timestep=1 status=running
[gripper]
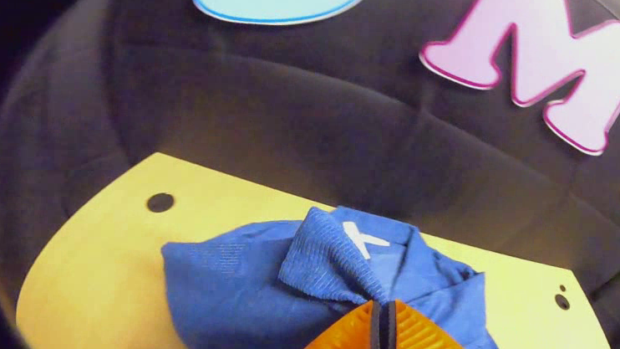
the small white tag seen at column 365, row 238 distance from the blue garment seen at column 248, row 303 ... 24.7 cm.
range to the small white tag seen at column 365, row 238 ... 43.8 cm.
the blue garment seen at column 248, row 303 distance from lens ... 26.4 cm.
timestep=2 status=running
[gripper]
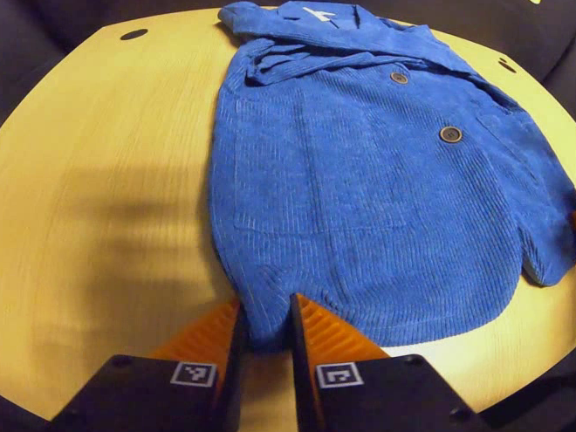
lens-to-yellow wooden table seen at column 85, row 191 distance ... 19.2 cm.
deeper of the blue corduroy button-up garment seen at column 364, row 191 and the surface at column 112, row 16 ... The surface at column 112, row 16.
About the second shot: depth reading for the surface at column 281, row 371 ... 13.9 cm.
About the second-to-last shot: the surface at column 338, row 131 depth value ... 41.5 cm.
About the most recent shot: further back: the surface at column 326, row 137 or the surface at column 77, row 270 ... The surface at column 326, row 137.
